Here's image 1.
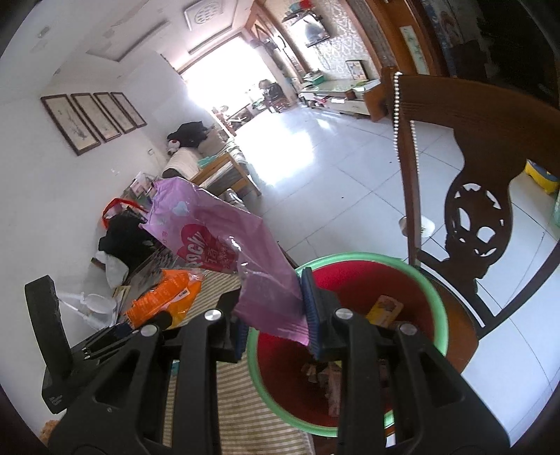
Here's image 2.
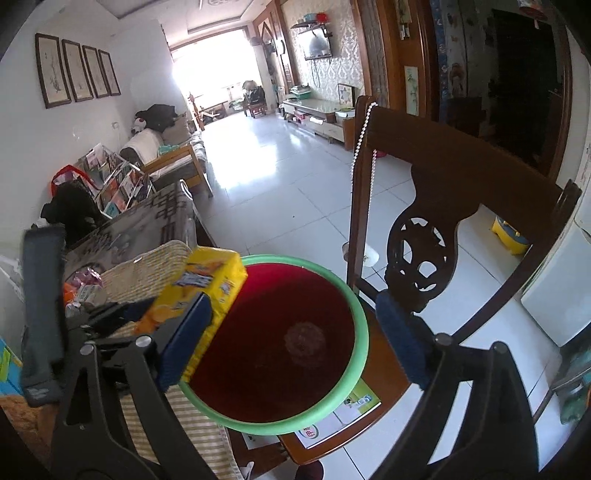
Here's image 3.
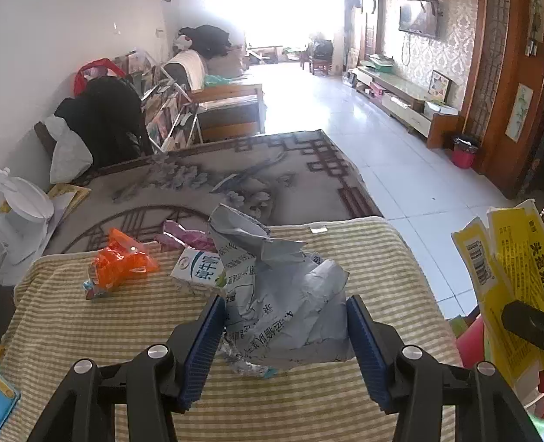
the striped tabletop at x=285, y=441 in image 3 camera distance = 0.20 metres.
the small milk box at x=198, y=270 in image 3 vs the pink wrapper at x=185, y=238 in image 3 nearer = The small milk box.
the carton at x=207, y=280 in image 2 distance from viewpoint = 0.19 metres.
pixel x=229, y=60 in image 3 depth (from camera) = 2.82 metres.
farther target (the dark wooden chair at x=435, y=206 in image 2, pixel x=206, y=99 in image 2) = Pixel x=206, y=99 in image 2.
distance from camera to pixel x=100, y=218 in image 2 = 0.91 metres.
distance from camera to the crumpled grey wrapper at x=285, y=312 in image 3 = 0.09 metres.
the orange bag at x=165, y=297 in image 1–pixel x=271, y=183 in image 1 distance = 2.22 metres.
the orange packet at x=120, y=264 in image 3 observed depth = 0.35 metres.
